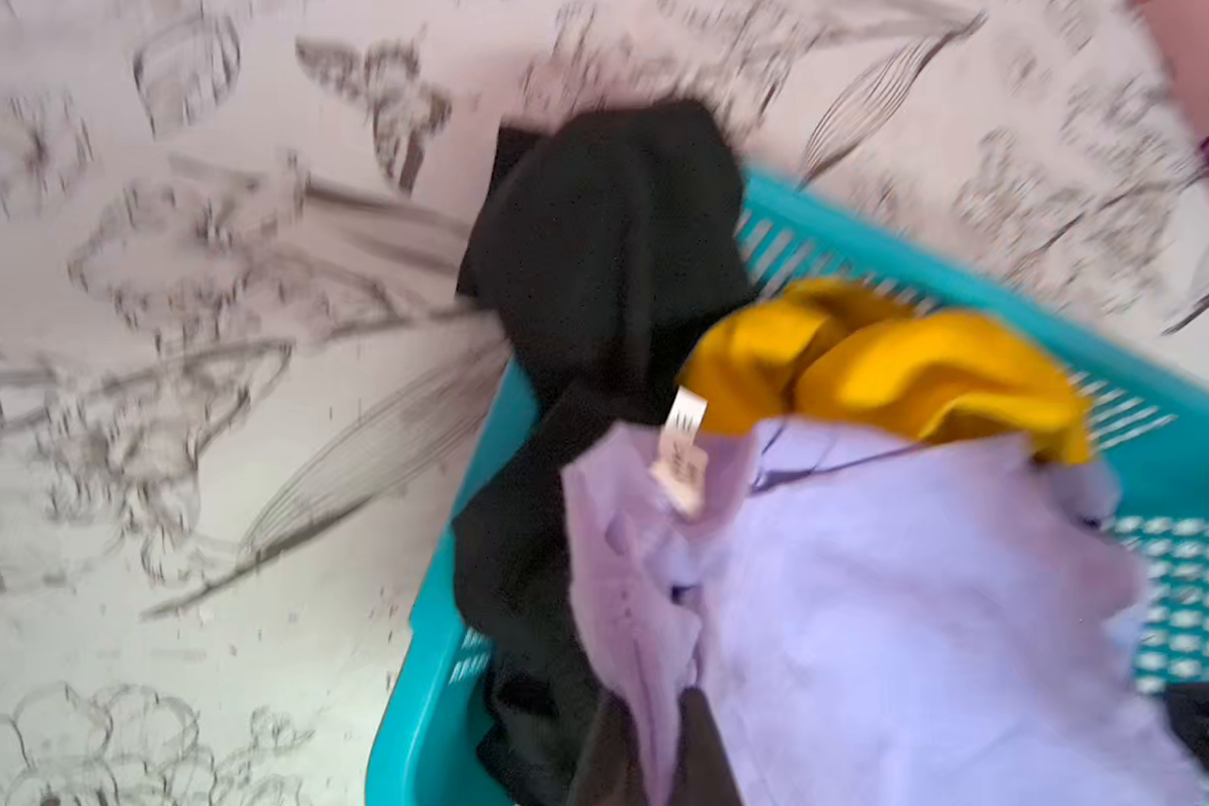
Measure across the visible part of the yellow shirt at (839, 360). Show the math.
Physical size ≈ 15.3 cm
Edge pixels: (694, 348), (1075, 382)
Size in pixels = √((1075 - 694)² + (382 - 348)²) = 383 px
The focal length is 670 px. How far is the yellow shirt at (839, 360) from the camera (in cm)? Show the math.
Depth = focal length × physical size / size in pixels = 670 × 15.3 / 383 = 26.8 cm
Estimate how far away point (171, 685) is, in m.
0.271
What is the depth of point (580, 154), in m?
0.245
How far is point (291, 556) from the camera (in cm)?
29.2
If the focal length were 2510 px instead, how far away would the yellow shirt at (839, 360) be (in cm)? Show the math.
Depth = focal length × physical size / size in pixels = 2510 × 15.3 / 383 = 100.3 cm
